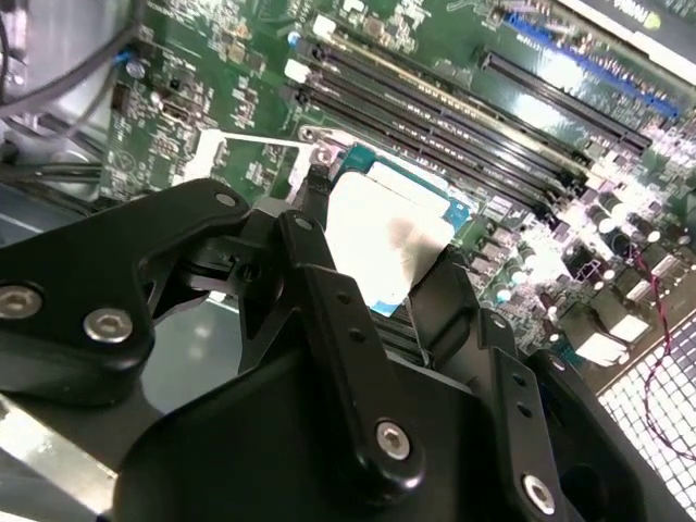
farther target (the point at (322, 255), the point at (258, 158)): the point at (258, 158)
range the point at (258, 158) to the point at (648, 207): 0.206 m
lens-to-point at (387, 125) distance: 0.210 m
the point at (648, 207) camera distance: 0.223 m
viewer distance to the point at (101, 40): 0.214 m
